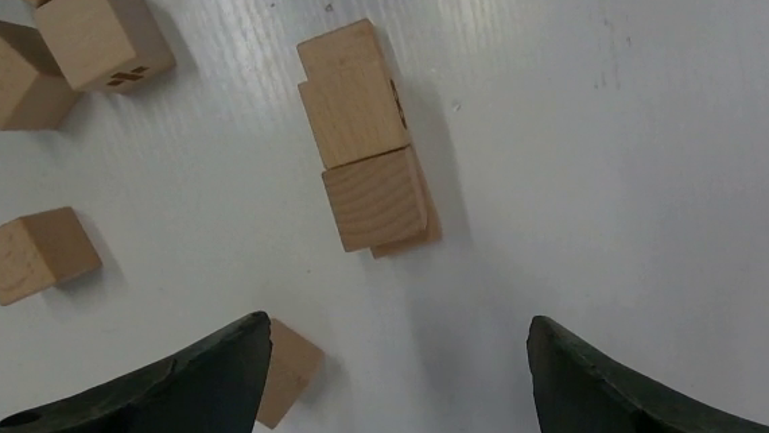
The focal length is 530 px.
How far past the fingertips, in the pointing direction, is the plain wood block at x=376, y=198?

5.2 cm

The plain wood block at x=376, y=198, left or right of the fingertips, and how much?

0.9 cm left

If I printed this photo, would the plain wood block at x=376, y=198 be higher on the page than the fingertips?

yes

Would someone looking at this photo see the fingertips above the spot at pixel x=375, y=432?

yes

